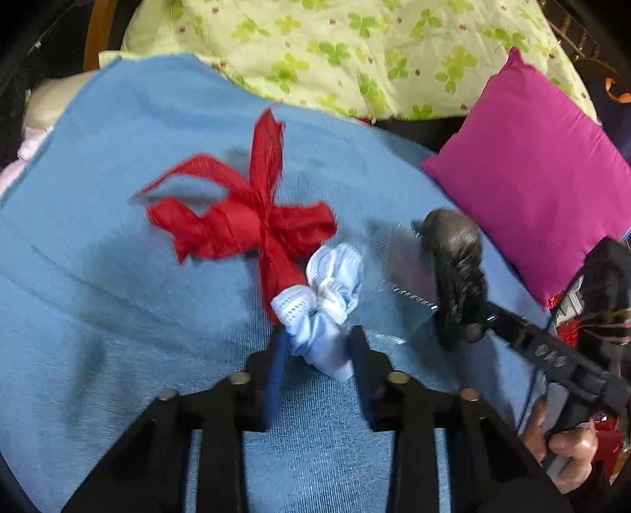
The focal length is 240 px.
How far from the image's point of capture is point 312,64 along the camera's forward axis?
49.1 centimetres

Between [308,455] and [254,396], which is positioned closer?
[254,396]

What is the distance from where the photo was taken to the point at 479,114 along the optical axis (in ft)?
0.93

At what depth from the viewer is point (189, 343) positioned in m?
0.12

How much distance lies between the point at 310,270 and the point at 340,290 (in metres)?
0.02

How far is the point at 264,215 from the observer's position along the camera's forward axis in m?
0.15

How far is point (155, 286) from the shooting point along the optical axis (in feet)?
0.44

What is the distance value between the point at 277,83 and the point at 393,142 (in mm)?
338

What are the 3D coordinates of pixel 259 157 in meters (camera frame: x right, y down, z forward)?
(-0.038, -0.079, 0.154)

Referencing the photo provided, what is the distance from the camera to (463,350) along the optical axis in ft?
0.62

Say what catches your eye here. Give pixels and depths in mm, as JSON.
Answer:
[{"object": "blue blanket", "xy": [118, 296], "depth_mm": 120}]

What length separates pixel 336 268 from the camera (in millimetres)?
146

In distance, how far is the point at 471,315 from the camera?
139 millimetres

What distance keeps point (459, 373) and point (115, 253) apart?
299mm

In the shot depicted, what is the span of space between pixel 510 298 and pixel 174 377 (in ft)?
1.37

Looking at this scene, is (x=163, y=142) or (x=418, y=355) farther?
(x=163, y=142)

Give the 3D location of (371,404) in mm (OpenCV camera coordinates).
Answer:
(20, 46, 72)

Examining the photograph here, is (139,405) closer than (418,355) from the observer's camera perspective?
Yes
